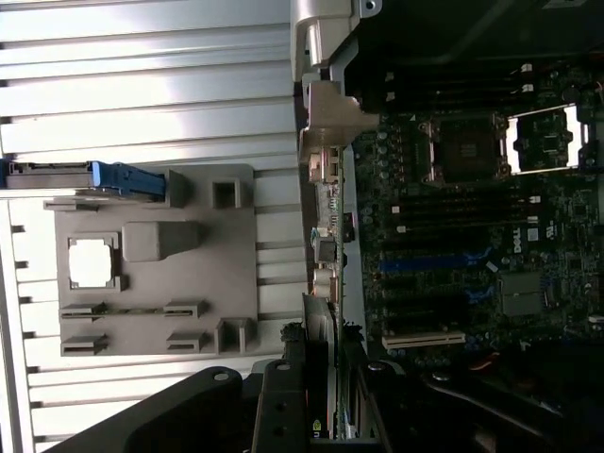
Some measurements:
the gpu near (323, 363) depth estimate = 13 cm.
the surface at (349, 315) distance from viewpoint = 25 cm.
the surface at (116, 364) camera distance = 42 cm.
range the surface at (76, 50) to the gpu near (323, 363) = 45 cm.
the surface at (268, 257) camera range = 41 cm.
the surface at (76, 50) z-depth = 40 cm.
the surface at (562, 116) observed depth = 37 cm.
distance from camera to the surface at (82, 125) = 41 cm.
